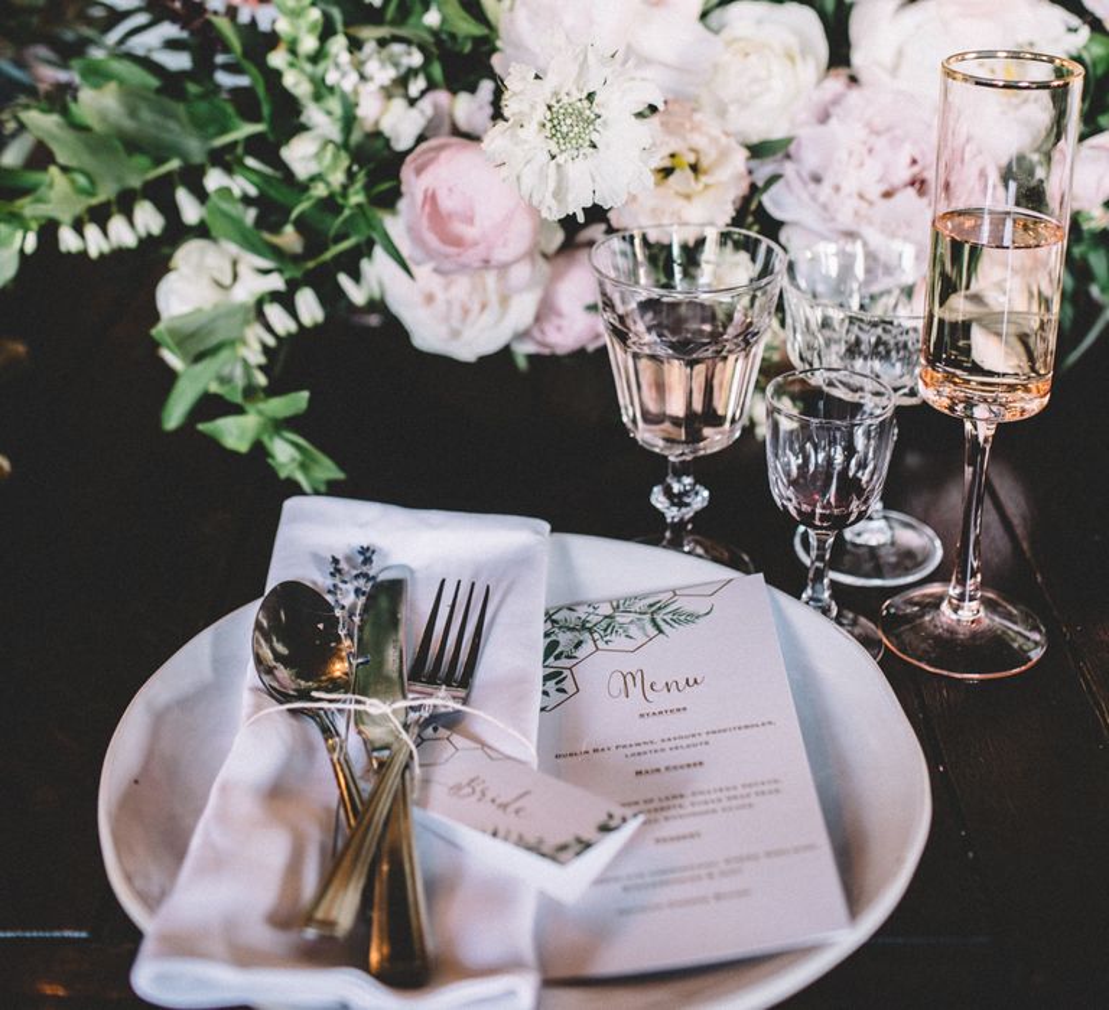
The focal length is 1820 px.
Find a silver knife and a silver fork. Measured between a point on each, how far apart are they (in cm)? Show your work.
Silver knife: pixel (397, 834), depth ≈ 60.6 cm
Silver fork: pixel (389, 781), depth ≈ 62.5 cm
Difference across the image ≈ 1.6 cm
Depth difference = 62.5 − 60.6 = 1.9 cm
Straight-line distance = √(difference across the image² + depth difference²) = √(1.6² + 1.9²) = 2.5 cm
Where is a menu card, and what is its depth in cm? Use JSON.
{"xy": [686, 781], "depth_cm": 64.5}
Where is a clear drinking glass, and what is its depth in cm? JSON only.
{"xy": [991, 323], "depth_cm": 73.5}
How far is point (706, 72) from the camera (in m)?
0.835
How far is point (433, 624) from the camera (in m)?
0.730
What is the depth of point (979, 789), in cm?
67.9
